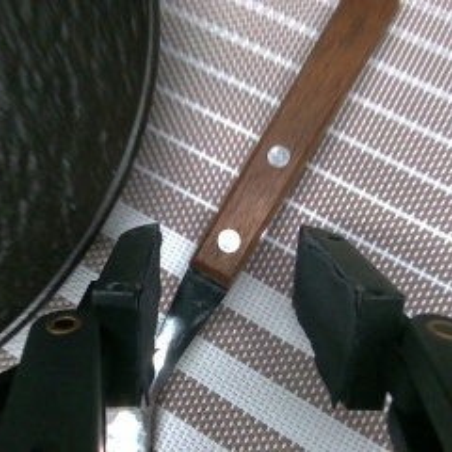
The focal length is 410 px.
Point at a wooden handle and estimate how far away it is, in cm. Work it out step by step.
Pixel: (356, 29)
Edges: (272, 121), (318, 148)
Apparent span = √((318 − 272)² + (148 − 121)²) = 53 px
Real span ≈ 1.3 cm
Distance from the camera = focal length × real span / apparent span = 410 × 1.3 / 53 = 10.1 cm
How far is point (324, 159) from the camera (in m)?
0.128
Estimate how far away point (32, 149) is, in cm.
12.2
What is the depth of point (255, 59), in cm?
13.5
